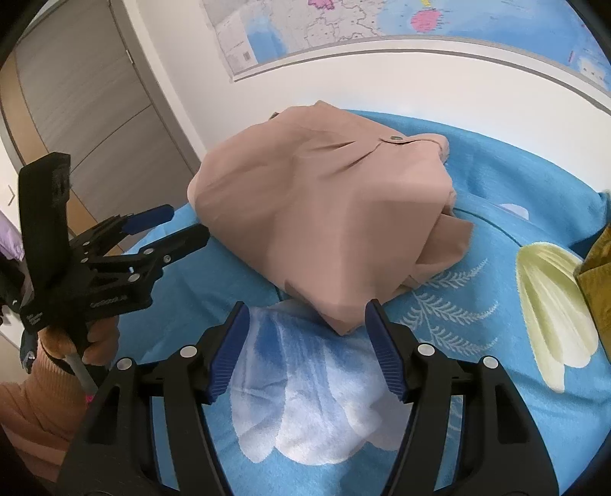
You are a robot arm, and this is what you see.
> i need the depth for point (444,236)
Roughly 13.8 cm.
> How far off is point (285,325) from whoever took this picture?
Roughly 16.2 cm.
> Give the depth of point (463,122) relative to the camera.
Roughly 17.4 cm.
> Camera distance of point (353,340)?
Roughly 14.4 cm.
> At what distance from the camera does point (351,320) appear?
Roughly 13.2 cm.
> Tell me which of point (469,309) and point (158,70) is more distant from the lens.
Point (158,70).
